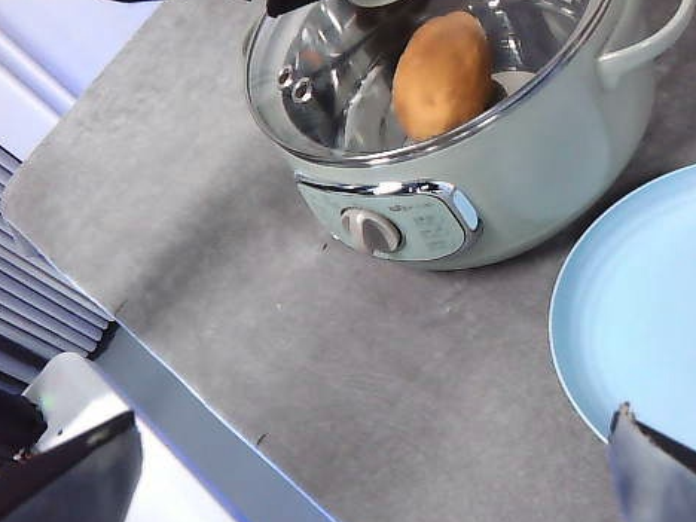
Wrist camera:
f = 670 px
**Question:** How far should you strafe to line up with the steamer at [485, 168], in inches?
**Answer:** 2.3in to the right

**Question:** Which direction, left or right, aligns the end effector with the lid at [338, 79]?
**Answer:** left

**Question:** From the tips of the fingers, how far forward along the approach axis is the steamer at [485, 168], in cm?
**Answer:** about 24.7cm

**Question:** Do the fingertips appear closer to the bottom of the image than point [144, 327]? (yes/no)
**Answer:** yes

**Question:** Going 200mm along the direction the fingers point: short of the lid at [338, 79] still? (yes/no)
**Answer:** yes

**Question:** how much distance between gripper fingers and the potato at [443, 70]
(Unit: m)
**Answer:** about 0.332m

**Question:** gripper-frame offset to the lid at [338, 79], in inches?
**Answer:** 1.1in to the left, 1.8in up and 15.8in forward

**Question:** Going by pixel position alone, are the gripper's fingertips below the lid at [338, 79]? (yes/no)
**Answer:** yes

